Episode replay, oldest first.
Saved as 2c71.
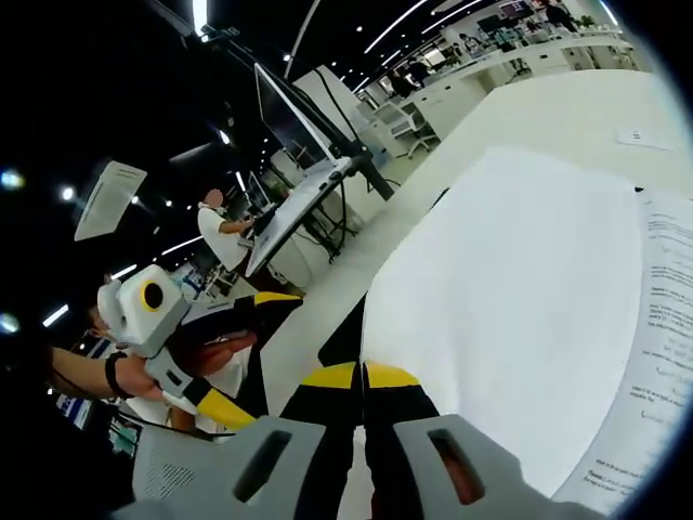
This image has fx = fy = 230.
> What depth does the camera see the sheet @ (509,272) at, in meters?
Around 0.16 metres.
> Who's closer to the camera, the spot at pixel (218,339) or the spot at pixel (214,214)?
The spot at pixel (218,339).
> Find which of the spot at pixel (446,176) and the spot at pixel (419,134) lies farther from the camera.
The spot at pixel (419,134).
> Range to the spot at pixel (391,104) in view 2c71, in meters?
Around 2.43 metres.
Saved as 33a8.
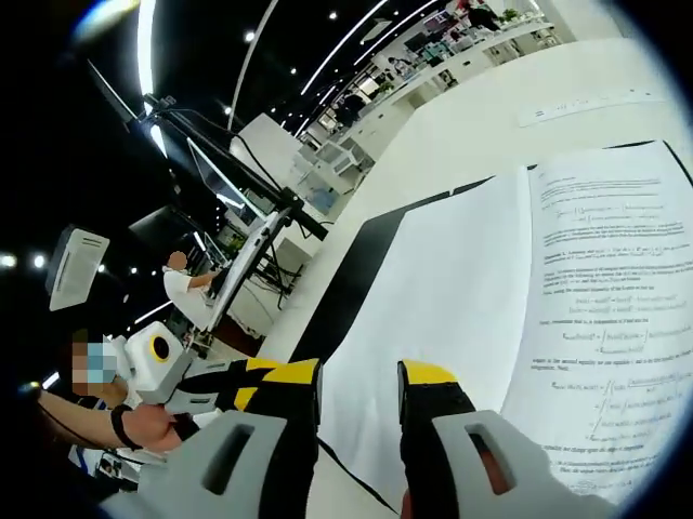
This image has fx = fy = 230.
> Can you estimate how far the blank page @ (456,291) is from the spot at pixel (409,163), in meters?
Around 0.35 metres.
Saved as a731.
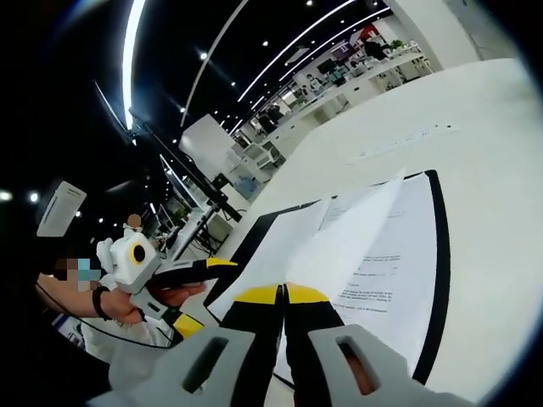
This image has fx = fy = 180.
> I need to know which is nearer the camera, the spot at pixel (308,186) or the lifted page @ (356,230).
The lifted page @ (356,230).
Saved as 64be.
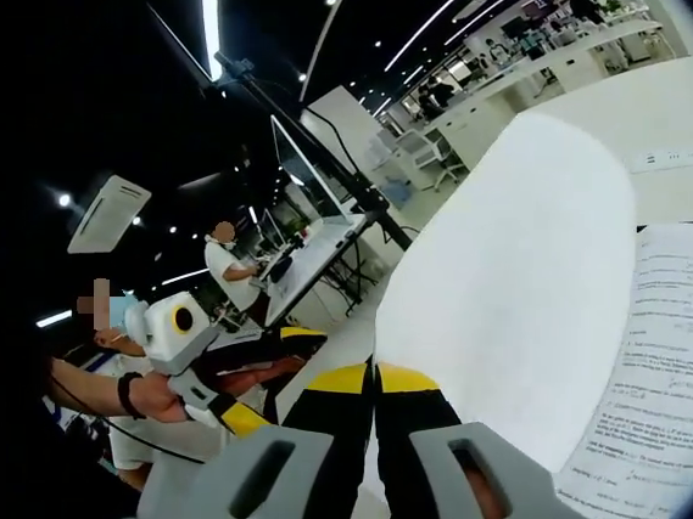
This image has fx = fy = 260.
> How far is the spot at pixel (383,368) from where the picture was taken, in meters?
Around 0.10 metres.
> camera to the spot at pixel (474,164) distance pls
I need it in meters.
Around 2.39 metres.
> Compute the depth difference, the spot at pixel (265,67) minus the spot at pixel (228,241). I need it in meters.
Around 0.48 metres.
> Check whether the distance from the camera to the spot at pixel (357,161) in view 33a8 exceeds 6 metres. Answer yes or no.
No.
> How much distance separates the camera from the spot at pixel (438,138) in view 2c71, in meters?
Around 2.62 metres.
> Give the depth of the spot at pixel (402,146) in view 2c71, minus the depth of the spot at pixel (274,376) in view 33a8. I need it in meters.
2.90 metres.
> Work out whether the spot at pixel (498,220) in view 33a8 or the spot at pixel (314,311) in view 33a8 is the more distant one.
The spot at pixel (314,311) in view 33a8.
